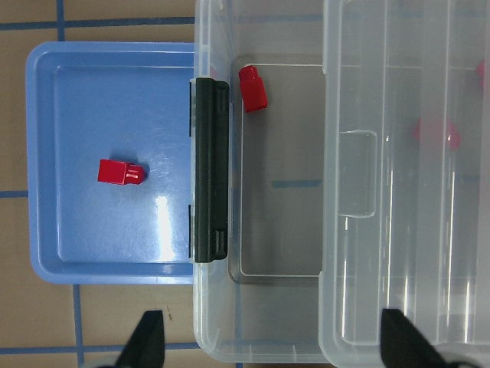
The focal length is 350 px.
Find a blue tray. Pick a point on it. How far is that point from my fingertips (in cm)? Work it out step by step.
Where the fingertips would meet: at (274, 312), depth ≈ 16.0 cm
Blue tray: at (106, 100), depth ≈ 50.9 cm
Ahead = object depth - fingertip depth = 50.9 - 16.0 = 34.9 cm
Right of the fingertips ≈ -21.6 cm
Down from the fingertips ≈ -17.9 cm
Distance = √(ahead² + right² + down²) = √(34.9² + (-21.6)² + (-17.9)²) = 44.8 cm
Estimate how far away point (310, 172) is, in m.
0.515
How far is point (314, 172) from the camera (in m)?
0.515
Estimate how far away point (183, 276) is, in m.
0.500
